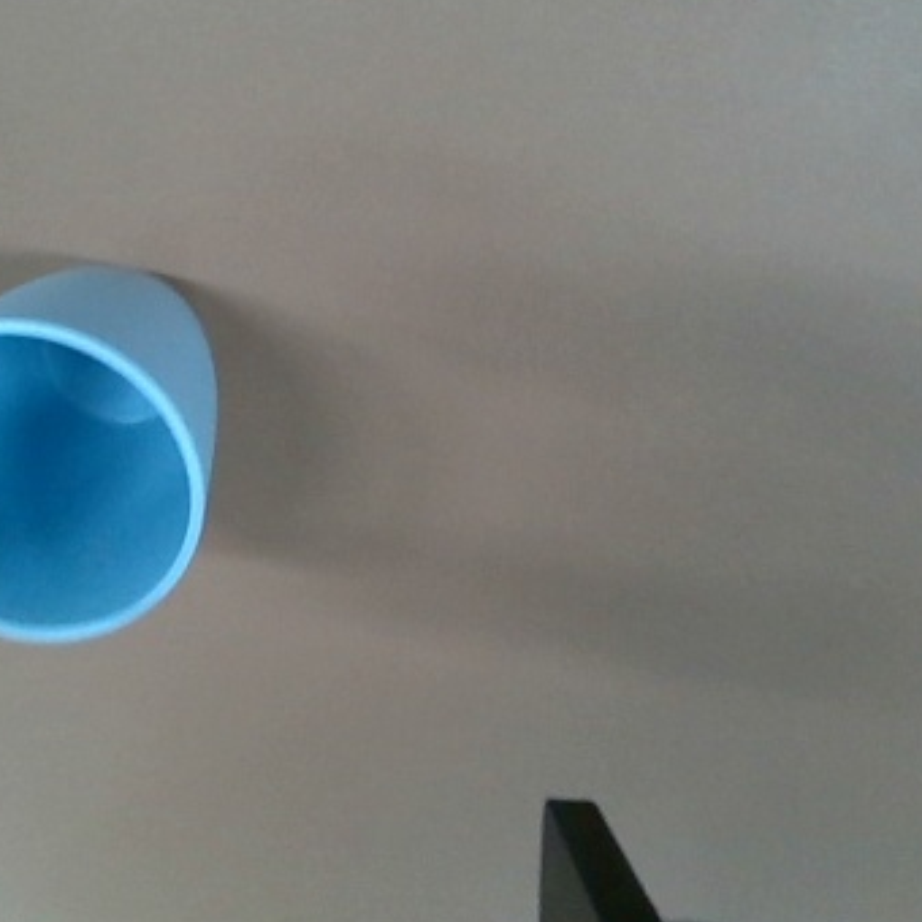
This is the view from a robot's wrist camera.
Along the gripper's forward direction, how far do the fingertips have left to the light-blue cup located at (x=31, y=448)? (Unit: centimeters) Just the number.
15.7
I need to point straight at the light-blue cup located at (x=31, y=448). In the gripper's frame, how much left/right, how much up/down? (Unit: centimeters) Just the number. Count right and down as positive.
-7.2, -4.0
